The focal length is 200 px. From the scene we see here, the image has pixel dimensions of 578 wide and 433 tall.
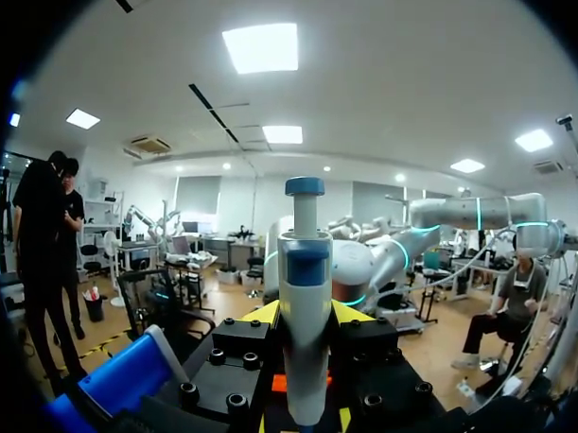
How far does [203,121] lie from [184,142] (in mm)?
979

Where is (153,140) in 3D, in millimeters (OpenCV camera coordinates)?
(-2503, -1422, 2888)

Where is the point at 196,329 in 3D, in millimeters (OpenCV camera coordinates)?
(-1044, 1214, 1782)

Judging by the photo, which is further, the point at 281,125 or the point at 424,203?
the point at 281,125

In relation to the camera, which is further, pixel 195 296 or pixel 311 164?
pixel 311 164

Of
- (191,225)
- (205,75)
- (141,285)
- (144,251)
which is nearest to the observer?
(205,75)

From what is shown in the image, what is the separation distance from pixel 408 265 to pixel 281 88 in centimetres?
212.0

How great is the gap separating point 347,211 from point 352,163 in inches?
67.32

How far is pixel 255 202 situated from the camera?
5.238 m

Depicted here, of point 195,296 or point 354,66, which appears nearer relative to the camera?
point 354,66

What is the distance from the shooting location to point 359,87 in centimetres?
170.1

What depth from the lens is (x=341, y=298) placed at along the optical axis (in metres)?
0.351

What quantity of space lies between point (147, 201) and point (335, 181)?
17.165 ft

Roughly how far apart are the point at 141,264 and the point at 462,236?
6051mm

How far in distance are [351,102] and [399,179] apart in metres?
3.261

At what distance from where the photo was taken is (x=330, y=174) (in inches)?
192.58

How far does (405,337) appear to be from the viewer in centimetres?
166.4

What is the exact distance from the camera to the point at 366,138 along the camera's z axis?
115.07 inches

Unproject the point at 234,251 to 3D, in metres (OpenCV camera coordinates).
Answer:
(-1.140, 0.703, 4.013)

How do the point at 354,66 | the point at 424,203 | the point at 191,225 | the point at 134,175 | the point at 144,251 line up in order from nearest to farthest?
the point at 424,203 → the point at 354,66 → the point at 144,251 → the point at 134,175 → the point at 191,225

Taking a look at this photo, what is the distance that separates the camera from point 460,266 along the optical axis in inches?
96.47

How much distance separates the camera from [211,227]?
205.93 inches

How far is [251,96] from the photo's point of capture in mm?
2026
